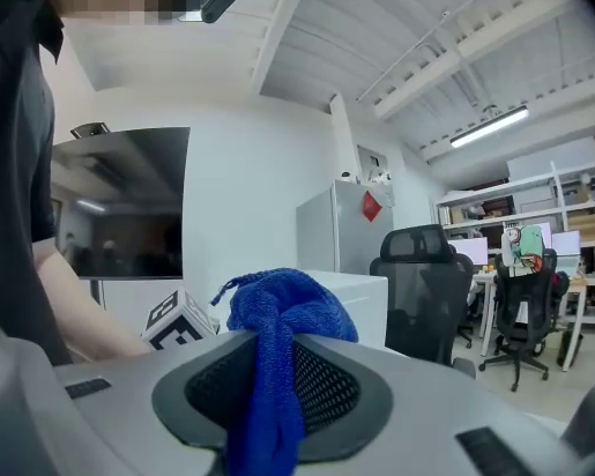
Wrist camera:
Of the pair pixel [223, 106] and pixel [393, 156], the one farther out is pixel [393, 156].
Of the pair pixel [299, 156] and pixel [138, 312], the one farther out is pixel [299, 156].
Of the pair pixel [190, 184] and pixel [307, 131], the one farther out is pixel [307, 131].
